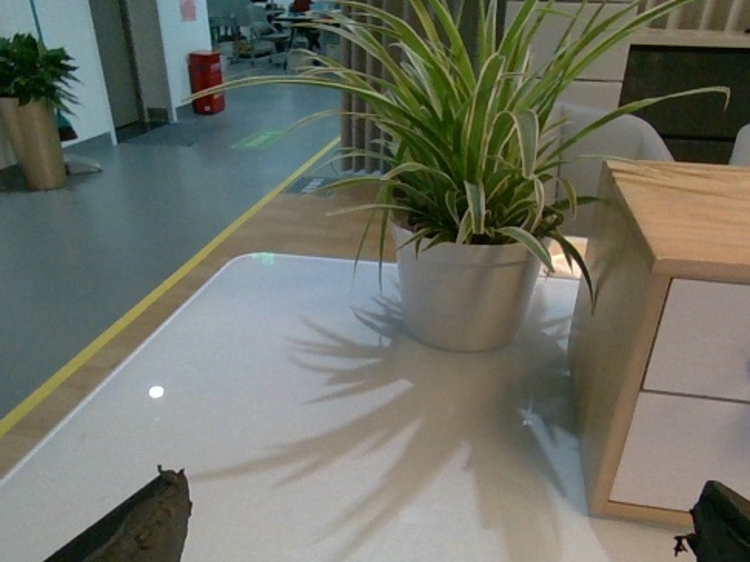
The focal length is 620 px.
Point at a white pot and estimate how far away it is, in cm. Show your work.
Location: (465, 290)
Edge pixels: (399, 280), (527, 306)
Apparent size = √((527 − 399)² + (306 − 280)²) = 131 px
Real size ≈ 13.9 cm
Depth = focal length × real size ÷ apparent size = 620 × 13.9 ÷ 131 = 65.8 cm
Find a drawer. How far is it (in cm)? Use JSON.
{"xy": [719, 336], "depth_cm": 36.5}
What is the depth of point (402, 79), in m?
0.591
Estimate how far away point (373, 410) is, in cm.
58.4
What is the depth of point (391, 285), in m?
0.821
